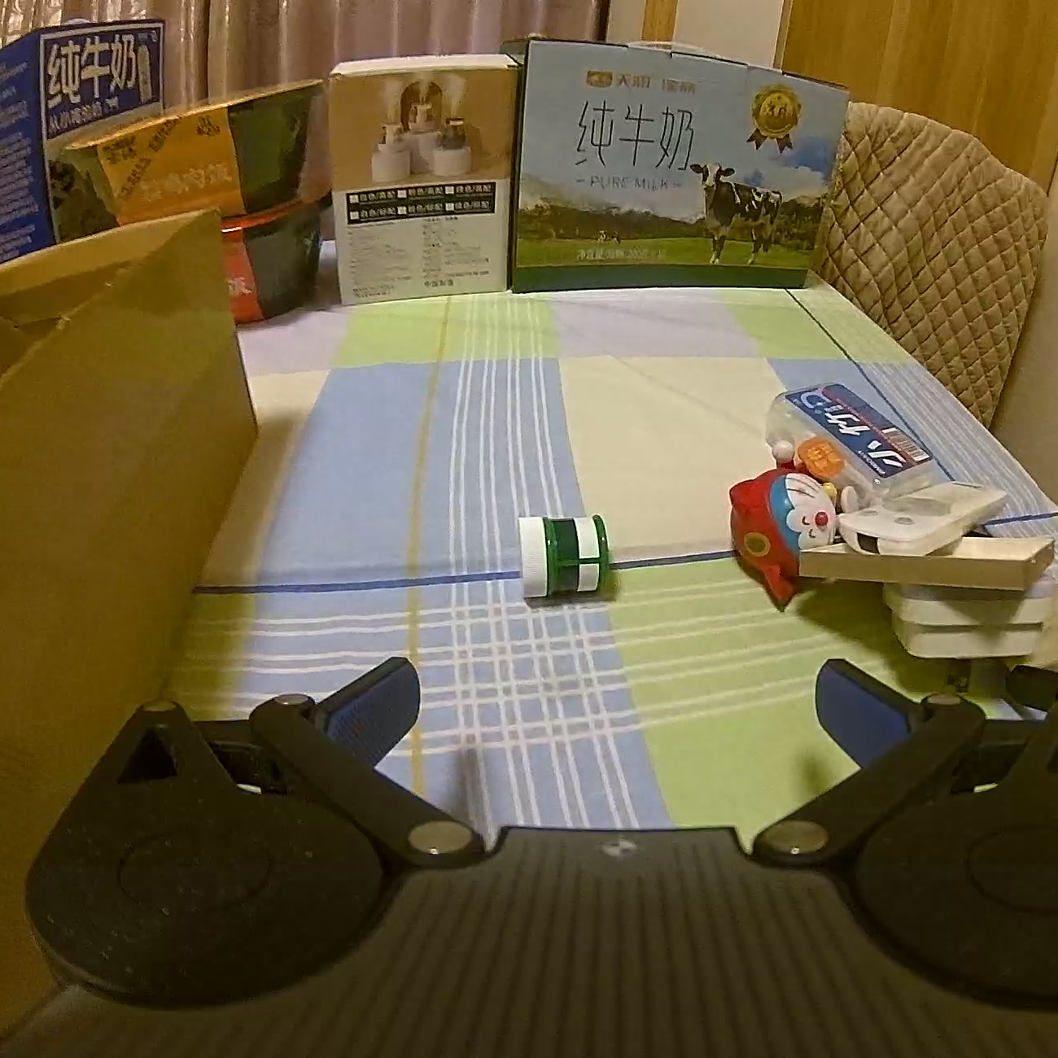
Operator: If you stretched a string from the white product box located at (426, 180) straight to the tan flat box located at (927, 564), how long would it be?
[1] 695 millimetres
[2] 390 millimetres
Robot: [2]
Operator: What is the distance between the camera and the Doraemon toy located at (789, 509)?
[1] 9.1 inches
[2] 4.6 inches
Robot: [1]
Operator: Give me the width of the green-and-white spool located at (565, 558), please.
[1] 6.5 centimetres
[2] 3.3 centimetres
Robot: [2]
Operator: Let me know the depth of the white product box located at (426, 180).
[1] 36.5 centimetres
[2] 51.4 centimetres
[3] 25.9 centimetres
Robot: [1]
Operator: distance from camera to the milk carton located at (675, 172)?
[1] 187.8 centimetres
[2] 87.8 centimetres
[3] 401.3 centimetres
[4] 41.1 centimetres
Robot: [4]
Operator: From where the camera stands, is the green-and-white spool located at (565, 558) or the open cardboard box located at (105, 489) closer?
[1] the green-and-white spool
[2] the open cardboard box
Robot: [2]
